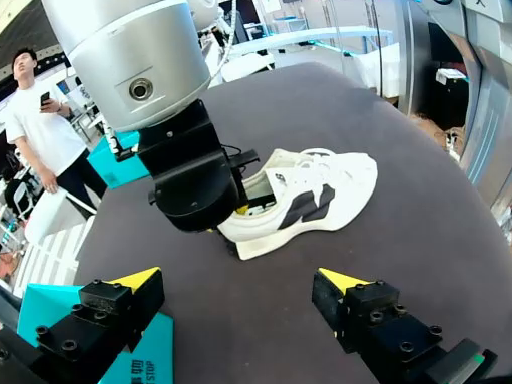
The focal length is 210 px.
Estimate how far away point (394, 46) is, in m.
1.430
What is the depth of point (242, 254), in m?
0.321
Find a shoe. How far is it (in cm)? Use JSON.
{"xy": [320, 186], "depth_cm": 28.2}
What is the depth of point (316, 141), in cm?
47.3
